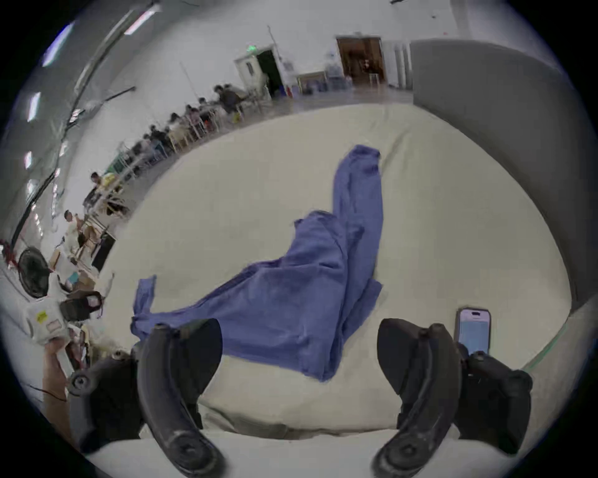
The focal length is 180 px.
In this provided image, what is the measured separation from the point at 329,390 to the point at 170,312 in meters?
0.390

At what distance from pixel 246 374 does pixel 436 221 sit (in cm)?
49.4

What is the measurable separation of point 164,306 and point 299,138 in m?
0.865

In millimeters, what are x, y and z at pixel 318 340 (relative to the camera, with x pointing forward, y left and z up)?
(242, -30, -156)

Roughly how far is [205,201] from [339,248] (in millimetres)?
547

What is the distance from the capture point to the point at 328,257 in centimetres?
32.7

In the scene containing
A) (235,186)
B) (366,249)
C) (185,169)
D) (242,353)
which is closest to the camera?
(242,353)

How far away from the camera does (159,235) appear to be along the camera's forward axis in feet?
1.877

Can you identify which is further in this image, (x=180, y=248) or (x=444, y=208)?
(x=180, y=248)

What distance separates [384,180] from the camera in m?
0.442

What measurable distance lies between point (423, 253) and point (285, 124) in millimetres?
1132

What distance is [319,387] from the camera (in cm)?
20.2

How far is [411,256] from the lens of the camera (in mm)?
297

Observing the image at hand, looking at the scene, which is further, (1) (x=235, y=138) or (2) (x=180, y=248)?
(1) (x=235, y=138)

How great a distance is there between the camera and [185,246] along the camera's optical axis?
47.6 centimetres

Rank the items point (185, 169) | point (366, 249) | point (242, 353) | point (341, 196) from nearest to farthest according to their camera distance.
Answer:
1. point (242, 353)
2. point (366, 249)
3. point (341, 196)
4. point (185, 169)

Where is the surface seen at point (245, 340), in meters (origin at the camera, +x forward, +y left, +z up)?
(0.267, 0.093, -0.175)

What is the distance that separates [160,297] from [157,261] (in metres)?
0.158

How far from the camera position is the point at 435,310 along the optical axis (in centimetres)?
22.6

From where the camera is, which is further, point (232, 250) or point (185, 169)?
point (185, 169)

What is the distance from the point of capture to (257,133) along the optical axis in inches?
41.09

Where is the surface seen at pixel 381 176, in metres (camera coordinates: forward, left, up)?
(0.454, -0.237, 0.180)

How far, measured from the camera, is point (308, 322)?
267 mm
